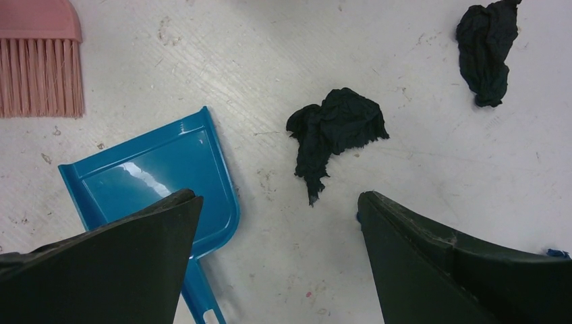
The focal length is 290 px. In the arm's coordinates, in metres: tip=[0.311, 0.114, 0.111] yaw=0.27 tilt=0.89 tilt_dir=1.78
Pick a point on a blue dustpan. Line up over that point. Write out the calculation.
Blue dustpan: at (169, 160)
Going straight down, the gripper lands at: (271, 184)
Gap right in the image: about -0.087 m
Gap up in the image: about 0.021 m
Image right, in the arm's axes = (cos(yaw), sin(yaw)) = (cos(0.27), sin(0.27)) = (0.964, 0.267)
Image up, in the arm's axes = (-sin(yaw), cos(yaw)) = (-0.267, 0.964)
Move = gap right * image right + gap up * image up = -0.087 * (0.964, 0.267) + 0.021 * (-0.267, 0.964) = (-0.089, -0.003) m
New position = tip + move = (0.311, 0.114) + (-0.089, -0.003) = (0.222, 0.111) m
Length of the move = sqrt((-0.089)^2 + (-0.003)^2) = 0.089 m
Lined up before moving (within 0.02 m)? 0.089 >= 0.02, so no
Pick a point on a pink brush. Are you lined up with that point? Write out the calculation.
Pink brush: at (40, 32)
Going straight down, the gripper lands at: (271, 184)
Gap right in the image: about -0.190 m
Gap up in the image: about 0.126 m
Image right, in the arm's axes = (cos(yaw), sin(yaw)) = (cos(0.27), sin(0.27)) = (0.964, 0.267)
Image up, in the arm's axes = (-sin(yaw), cos(yaw)) = (-0.267, 0.964)
Move = gap right * image right + gap up * image up = -0.190 * (0.964, 0.267) + 0.126 * (-0.267, 0.964) = (-0.217, 0.071) m
New position = tip + move = (0.311, 0.114) + (-0.217, 0.071) = (0.094, 0.185) m
Length of the move = sqrt((-0.217)^2 + 0.071^2) = 0.228 m
Lined up (within 0.02 m)? 0.228 >= 0.02, so no
